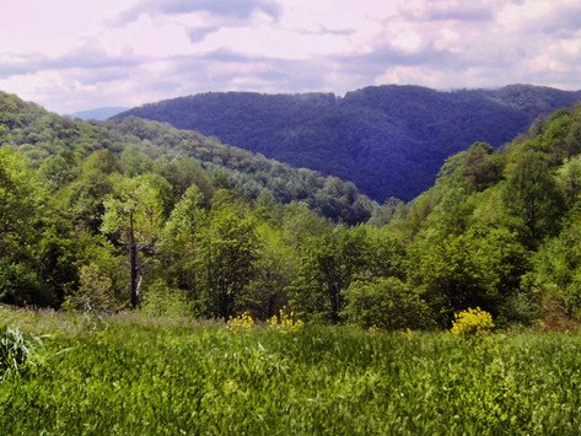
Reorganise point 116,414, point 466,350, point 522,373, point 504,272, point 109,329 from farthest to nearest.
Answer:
1. point 504,272
2. point 109,329
3. point 466,350
4. point 522,373
5. point 116,414

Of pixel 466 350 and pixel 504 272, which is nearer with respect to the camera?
pixel 466 350

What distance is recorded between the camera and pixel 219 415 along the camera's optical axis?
11.4 ft

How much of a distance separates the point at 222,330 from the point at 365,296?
32.6 m

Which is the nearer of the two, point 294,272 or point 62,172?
point 294,272

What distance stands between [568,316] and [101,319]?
122ft

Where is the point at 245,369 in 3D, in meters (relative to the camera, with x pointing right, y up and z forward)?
(-0.49, -1.62, 4.62)

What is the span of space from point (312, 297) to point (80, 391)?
1799 inches

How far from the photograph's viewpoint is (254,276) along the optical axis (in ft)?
160

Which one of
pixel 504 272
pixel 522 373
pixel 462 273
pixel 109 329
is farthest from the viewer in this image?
pixel 504 272

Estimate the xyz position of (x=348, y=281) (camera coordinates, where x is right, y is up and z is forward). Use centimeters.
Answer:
(682, -755, 5056)

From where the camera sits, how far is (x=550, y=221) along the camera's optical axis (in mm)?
63437

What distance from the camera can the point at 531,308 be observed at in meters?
39.4

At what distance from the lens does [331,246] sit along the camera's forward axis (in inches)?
1991

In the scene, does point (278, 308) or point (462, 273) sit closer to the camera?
point (462, 273)

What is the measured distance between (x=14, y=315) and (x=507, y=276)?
51.4 m

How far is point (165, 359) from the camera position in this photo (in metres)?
5.00

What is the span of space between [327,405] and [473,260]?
4223 centimetres

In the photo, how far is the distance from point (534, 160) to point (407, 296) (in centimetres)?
4232

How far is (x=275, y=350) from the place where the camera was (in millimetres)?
5527

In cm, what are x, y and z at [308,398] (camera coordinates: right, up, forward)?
(16, -157, 372)

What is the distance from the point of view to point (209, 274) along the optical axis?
45475 millimetres

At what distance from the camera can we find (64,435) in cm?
301
